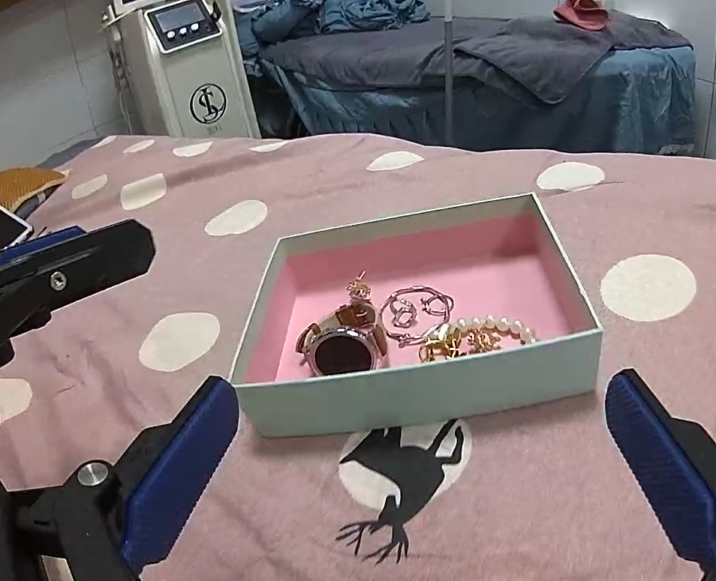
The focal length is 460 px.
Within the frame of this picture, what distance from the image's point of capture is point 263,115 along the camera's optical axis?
1.900 m

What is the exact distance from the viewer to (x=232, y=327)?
347 millimetres

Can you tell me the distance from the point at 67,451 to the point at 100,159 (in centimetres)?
73.4

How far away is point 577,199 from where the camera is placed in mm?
374

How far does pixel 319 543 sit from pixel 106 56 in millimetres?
2006

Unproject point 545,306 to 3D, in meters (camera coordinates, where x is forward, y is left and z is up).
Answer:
(0.289, -0.124, -0.012)

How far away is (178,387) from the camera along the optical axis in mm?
304

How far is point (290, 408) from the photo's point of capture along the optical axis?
0.245m

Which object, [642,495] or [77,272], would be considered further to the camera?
[642,495]

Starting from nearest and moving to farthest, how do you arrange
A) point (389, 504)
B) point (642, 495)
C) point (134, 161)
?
point (642, 495) → point (389, 504) → point (134, 161)

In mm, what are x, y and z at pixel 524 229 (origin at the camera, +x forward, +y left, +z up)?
(330, -126, 45)

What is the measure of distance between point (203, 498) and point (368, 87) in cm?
120.8

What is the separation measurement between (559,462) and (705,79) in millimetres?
1345

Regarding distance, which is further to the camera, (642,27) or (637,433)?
(642,27)

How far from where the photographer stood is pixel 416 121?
1089 mm

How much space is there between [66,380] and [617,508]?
0.392m

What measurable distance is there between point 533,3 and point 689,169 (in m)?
1.378

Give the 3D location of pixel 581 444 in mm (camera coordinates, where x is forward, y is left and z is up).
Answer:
(203, -109, -80)

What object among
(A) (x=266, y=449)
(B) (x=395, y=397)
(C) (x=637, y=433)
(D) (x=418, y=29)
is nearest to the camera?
(C) (x=637, y=433)

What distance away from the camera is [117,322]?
37.7 cm

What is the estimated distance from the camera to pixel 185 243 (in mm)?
467

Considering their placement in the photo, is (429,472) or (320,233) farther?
(320,233)

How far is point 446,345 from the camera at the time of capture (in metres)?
0.283
